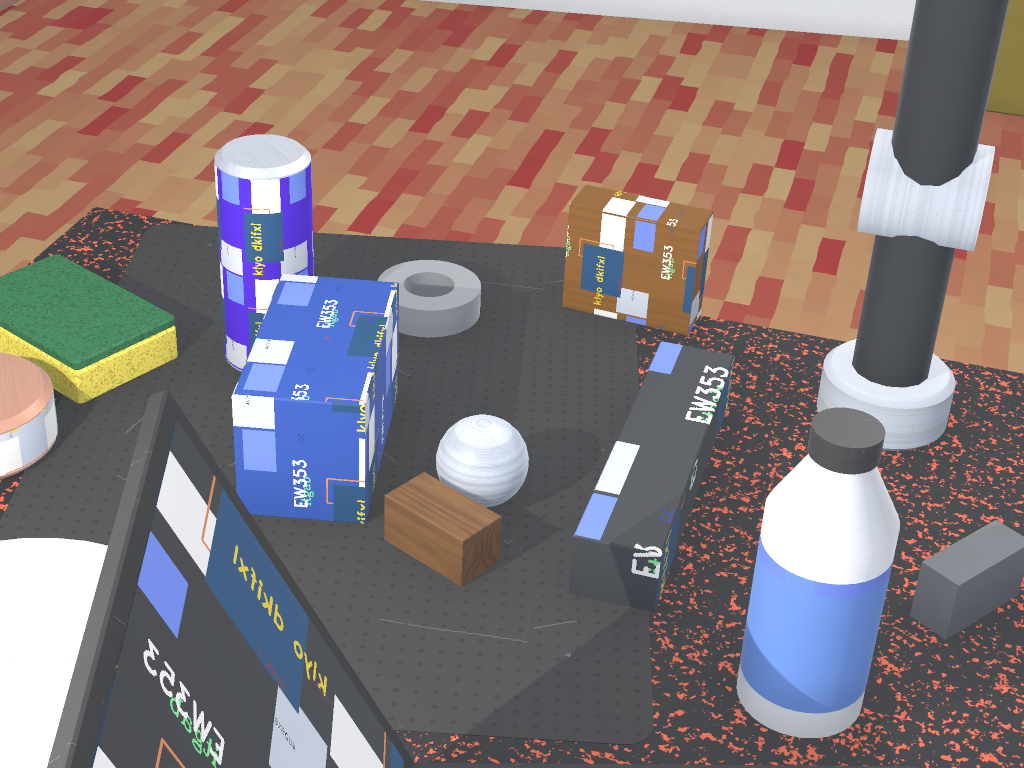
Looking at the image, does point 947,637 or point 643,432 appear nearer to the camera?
point 947,637

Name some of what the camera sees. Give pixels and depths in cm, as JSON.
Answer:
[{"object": "ball", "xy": [483, 459], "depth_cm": 83.5}, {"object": "can", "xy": [260, 229], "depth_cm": 90.5}]

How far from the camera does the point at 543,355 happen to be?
99.7 cm

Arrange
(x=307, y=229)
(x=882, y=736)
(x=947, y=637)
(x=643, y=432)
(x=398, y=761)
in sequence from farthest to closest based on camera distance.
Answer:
(x=307, y=229) > (x=643, y=432) > (x=947, y=637) > (x=882, y=736) > (x=398, y=761)

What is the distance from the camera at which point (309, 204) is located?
91.9 cm

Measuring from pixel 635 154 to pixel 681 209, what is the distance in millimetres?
2137

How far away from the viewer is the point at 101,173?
2942mm

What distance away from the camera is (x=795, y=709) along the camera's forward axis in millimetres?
725

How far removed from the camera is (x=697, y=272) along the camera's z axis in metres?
1.006

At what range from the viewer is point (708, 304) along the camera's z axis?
103.92 inches

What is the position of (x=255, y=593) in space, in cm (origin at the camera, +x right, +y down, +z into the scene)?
(-9.3, 7.6, 59.7)

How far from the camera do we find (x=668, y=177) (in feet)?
9.960

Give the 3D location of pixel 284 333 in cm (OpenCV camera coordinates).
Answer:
(-11.9, -2.6, 86.3)

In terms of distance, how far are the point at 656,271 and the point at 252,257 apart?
0.824ft

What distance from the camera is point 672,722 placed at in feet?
2.418

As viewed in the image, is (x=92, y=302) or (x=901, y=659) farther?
(x=92, y=302)

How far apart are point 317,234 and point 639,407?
32.5 centimetres

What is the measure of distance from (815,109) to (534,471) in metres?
2.591
